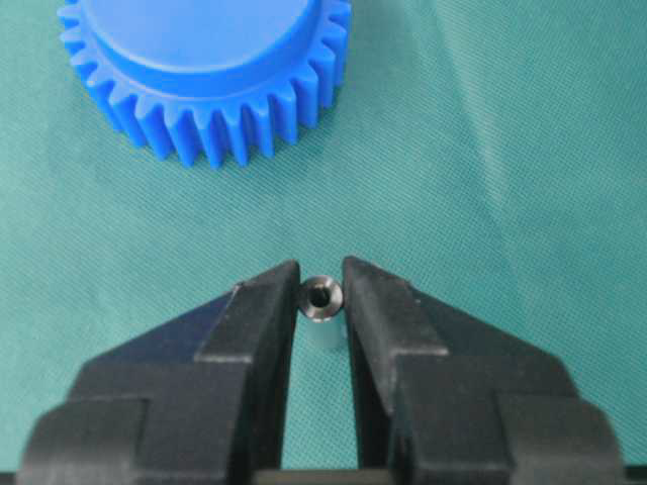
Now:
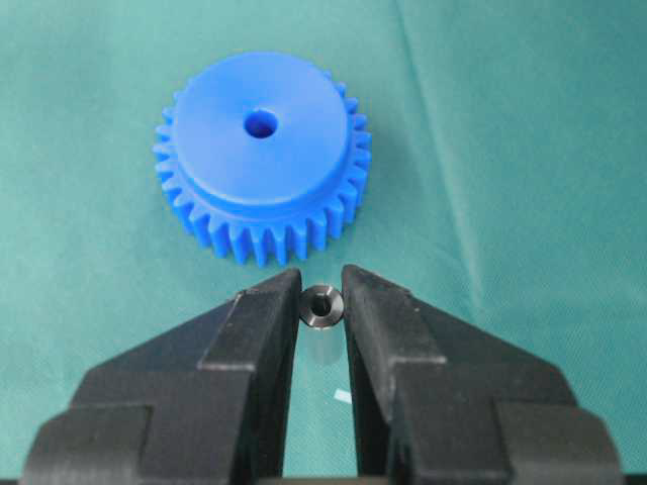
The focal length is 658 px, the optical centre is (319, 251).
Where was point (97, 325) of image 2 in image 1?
[3, 255]
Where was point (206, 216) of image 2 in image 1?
[132, 97]
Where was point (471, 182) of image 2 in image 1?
[482, 47]
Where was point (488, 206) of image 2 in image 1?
[506, 76]
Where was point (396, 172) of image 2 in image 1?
[385, 39]
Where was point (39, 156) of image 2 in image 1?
out of view
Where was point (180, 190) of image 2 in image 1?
[95, 65]
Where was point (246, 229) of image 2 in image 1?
[187, 113]
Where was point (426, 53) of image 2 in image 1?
out of view
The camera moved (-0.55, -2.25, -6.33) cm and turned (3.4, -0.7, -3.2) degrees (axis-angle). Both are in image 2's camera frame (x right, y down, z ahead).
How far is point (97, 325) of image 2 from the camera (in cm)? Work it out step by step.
Same point in image 1: (3, 255)
Lens distortion: small
With the camera's turn undone = (3, 255) rotated by (-3.4, 0.7, 3.2) degrees = (12, 277)
Disparity in x = 12 - 97 = -85 px
Pixels from centre = 12 - 319 = -307 px
Depth = (focal length × move right - pixels from centre × move ahead) / disparity = (658 × (-0.55) - (-307) × (-6.33)) / (-85) = (-361.9 - 1943.31) / (-85) = -2305.21 / (-85) = 27.1 cm
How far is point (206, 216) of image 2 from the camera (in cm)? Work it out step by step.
Same point in image 1: (132, 97)
Lens distortion: small
With the camera's turn undone = (132, 97) rotated by (-3.4, 0.7, 3.2) degrees = (151, 128)
Disparity in y = 128 - 216 = -88 px
Pixels from centre = 128 - 251 = -123 px
Depth = (focal length × move down - pixels from centre × move ahead) / disparity = (658 × (-2.25) - (-123) × (-6.33)) / (-88) = (-1480.5 - 778.59) / (-88) = -2259.09 / (-88) = 25.7 cm
